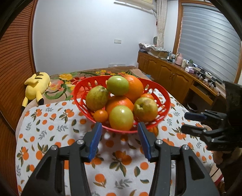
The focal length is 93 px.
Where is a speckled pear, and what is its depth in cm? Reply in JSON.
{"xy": [97, 98], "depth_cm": 21.0}
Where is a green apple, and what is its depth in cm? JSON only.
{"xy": [117, 85], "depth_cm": 21.9}
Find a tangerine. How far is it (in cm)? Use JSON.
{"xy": [100, 115], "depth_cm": 20.6}
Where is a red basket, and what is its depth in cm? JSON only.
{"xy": [164, 96], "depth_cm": 24.6}
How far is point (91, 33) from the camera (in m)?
1.479
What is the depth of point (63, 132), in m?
0.213
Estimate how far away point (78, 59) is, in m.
1.720
